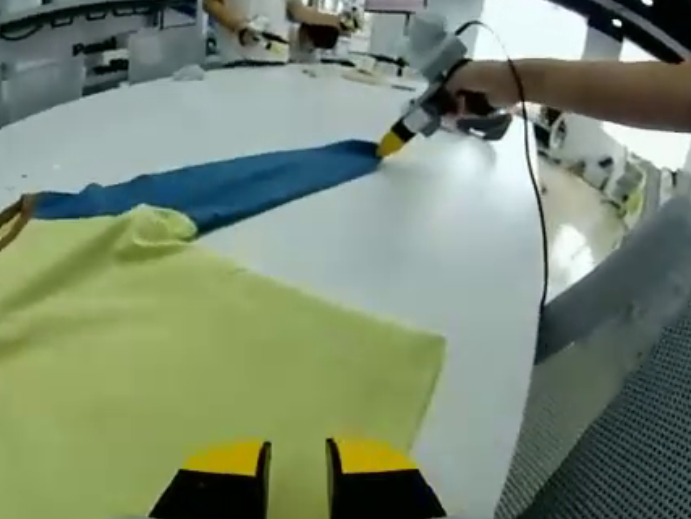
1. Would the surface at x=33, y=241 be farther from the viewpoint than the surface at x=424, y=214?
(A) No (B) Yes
A
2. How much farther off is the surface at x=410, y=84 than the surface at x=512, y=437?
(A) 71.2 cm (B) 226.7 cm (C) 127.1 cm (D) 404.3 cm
C
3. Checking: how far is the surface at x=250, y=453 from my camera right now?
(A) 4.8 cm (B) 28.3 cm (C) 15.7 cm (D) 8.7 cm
D
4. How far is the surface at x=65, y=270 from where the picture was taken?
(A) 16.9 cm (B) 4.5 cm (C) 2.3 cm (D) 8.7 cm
A
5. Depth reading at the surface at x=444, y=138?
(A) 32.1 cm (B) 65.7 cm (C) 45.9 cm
B
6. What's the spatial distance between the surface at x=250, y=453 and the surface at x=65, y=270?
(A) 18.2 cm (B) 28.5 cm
A
